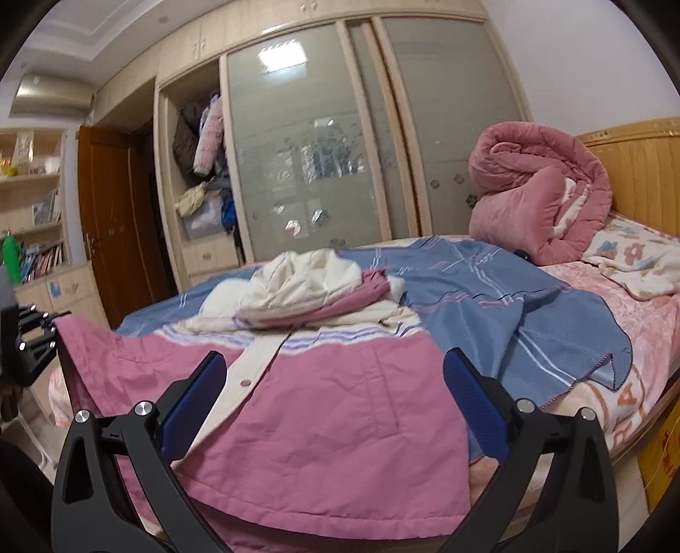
What's the depth to pixel (251, 353)? Write numbers in words. Answer: Thirty-eight centimetres
Where along the depth axis is pixel (303, 356), counting from the camera? Write numbers in words. Answer: Thirty-five centimetres
i need the depth for pixel (162, 166)
Write numbers in words. Answer: One hundred thirty-seven centimetres
What's the distance from my viewpoint to pixel (245, 138)? Write numbers in words. Answer: One hundred twenty-eight centimetres
